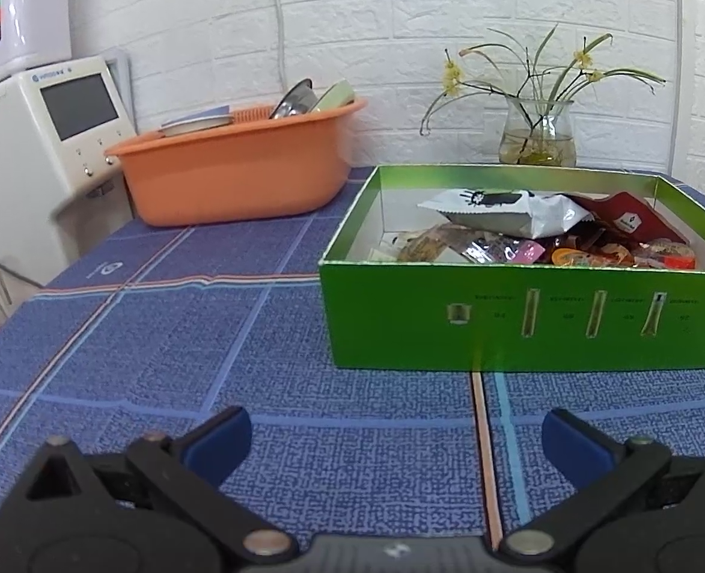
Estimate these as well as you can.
Q: Estimate depth: the point at [286, 445]. Roughly is fine. Write numbers in words.
A: eight inches
Q: Say the depth of the white-silver bag located at [508, 210]. Roughly is fine. Write numbers in words.
A: nine inches
Q: What's the z-distance of the green box located at [550, 324] from the camera? Roughly is fine. Write numbers in words.
A: nine inches
